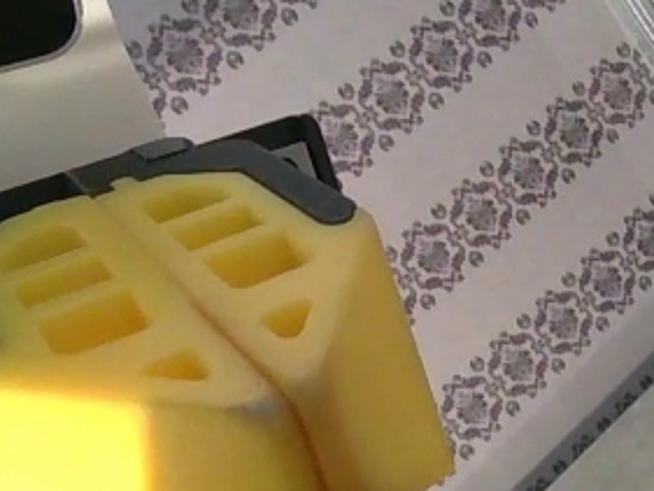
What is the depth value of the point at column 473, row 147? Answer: 829 mm.
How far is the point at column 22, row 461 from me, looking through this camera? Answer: 88 mm.
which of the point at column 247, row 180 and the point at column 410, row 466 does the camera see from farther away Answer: The point at column 247, row 180.
